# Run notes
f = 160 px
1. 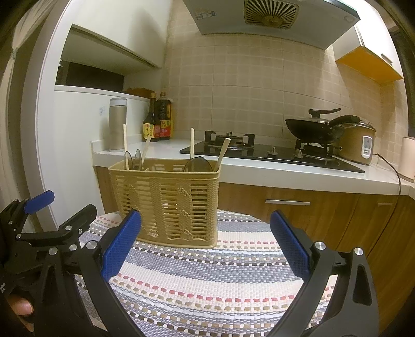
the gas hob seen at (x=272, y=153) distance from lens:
0.500 m
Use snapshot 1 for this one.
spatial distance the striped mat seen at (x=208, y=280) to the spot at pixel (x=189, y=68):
1.101 m
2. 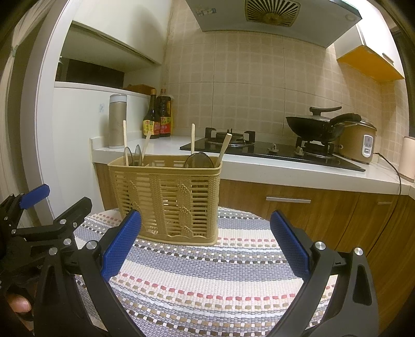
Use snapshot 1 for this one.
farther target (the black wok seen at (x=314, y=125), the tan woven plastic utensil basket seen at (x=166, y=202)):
The black wok
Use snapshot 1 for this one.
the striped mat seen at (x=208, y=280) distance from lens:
0.194 m
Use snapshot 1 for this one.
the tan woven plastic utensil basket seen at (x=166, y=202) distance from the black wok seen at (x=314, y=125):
0.615 m
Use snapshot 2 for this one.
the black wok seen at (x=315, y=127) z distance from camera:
0.530 m
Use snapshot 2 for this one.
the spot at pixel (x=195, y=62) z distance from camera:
0.878 m
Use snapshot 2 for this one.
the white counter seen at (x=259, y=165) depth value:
0.391 m
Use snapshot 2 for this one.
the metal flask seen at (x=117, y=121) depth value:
0.497 m
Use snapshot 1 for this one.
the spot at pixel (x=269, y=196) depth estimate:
0.418 m
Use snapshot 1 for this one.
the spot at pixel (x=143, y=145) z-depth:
0.708 m
